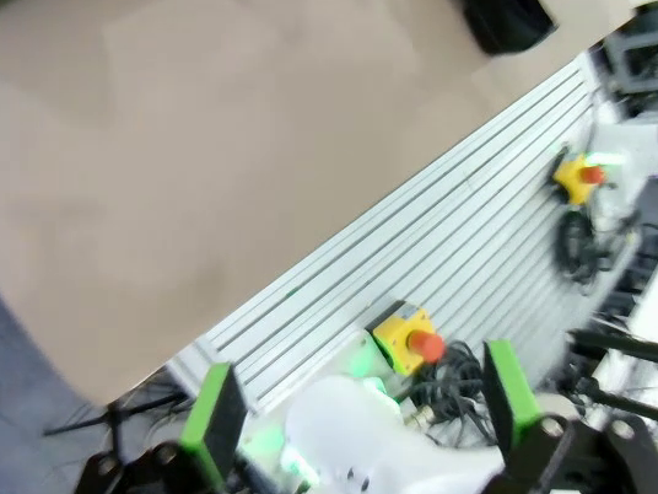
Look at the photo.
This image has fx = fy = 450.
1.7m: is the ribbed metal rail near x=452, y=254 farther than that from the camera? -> Nope
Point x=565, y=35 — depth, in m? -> ~0.608m
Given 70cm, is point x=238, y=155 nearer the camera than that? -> Yep
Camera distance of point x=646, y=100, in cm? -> ~225.2cm
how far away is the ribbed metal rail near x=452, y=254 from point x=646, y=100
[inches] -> ~101.5in
